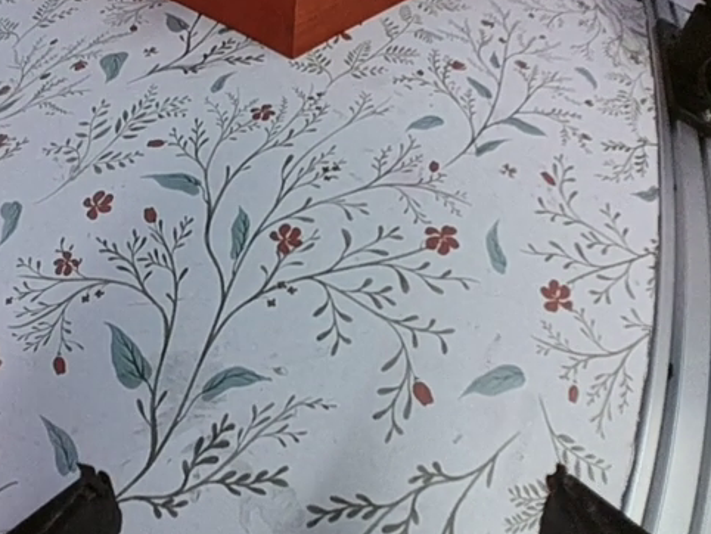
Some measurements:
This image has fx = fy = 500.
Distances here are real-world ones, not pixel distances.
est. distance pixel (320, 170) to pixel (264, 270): 0.066 m
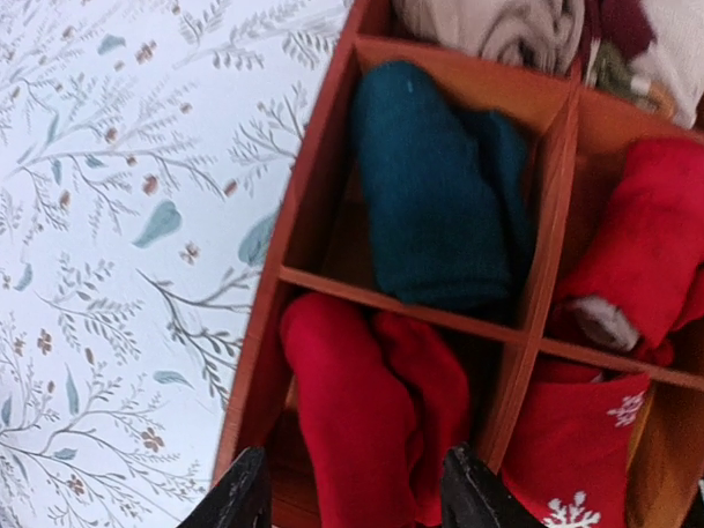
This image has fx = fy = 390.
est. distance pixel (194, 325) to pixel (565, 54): 0.195 m
